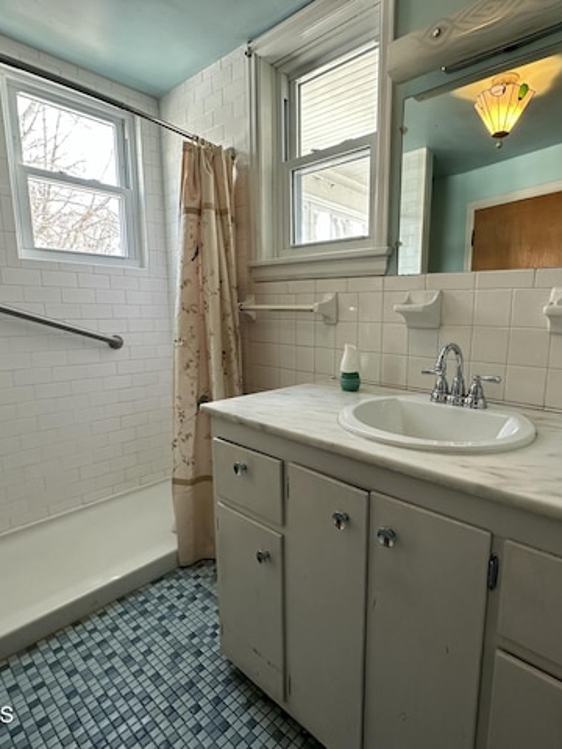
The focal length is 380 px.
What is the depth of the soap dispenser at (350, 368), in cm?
137.5
